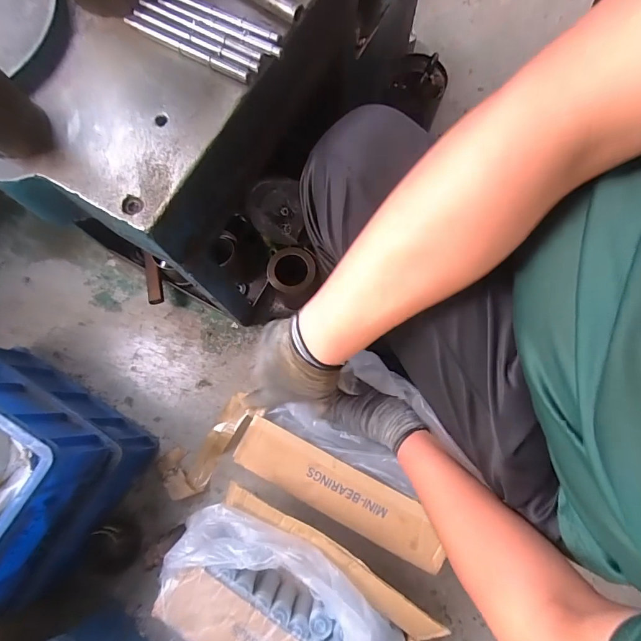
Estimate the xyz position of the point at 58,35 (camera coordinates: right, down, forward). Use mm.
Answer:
(-298, -324, 430)

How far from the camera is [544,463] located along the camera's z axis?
0.334 m

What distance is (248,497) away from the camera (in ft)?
1.847

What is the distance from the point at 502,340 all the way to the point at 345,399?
271mm

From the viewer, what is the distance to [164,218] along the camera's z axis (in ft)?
1.283

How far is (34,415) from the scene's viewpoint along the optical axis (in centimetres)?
56.6

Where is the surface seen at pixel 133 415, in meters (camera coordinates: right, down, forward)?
(-0.380, 0.194, 0.772)

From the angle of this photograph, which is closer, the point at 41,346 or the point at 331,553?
the point at 331,553

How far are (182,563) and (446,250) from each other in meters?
0.583

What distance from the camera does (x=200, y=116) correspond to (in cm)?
41.4

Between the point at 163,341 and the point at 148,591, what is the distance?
477 millimetres

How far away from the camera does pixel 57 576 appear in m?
0.627

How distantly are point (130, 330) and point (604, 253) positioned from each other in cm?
82.4

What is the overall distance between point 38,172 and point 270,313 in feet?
1.543

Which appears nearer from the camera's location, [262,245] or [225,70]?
[225,70]

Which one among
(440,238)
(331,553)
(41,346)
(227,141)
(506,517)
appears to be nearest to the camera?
(440,238)

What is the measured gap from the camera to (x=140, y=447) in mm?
710

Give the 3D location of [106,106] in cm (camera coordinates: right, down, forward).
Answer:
(-23.4, -23.4, 41.4)

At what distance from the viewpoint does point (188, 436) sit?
0.758 m

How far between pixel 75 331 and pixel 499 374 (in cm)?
84.1

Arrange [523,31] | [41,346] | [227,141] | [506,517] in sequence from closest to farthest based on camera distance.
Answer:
[506,517] < [227,141] < [41,346] < [523,31]

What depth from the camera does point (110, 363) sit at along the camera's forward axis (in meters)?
0.804
